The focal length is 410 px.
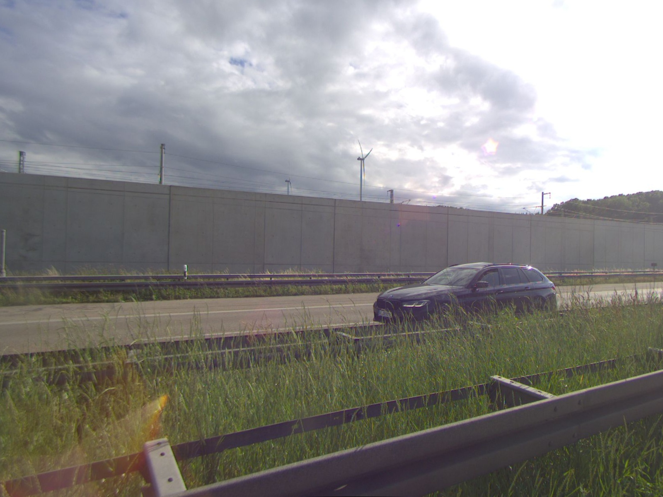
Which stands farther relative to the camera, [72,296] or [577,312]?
[72,296]

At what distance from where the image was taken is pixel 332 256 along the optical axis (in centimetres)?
2723

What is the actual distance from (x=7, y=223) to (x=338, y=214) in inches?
675

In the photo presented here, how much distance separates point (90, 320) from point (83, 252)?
512 inches

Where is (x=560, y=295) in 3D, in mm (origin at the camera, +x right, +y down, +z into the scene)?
(3279, 655, 5640)

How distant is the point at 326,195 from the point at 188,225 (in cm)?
874

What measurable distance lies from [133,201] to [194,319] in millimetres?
14284

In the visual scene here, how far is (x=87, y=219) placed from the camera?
21135 mm

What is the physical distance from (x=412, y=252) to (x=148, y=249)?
17.6 metres

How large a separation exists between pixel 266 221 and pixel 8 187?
40.0ft

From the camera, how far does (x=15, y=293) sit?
14.9m

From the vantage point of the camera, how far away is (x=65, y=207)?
20.8 metres

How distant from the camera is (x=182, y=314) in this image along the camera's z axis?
441 inches

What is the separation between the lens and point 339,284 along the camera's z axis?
20485mm

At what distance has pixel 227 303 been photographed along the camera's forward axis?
13.7m

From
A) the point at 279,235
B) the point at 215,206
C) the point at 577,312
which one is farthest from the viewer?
the point at 279,235

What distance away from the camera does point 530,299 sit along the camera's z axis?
549 centimetres

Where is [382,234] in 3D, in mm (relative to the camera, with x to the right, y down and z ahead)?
(3685, -949, 28964)

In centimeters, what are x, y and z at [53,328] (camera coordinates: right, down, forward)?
(-569, 158, 878)

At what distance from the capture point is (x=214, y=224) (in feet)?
78.2

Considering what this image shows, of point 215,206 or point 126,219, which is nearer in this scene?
point 126,219

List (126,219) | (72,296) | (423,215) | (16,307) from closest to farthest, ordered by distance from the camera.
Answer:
(16,307)
(72,296)
(126,219)
(423,215)

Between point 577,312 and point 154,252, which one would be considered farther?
point 154,252
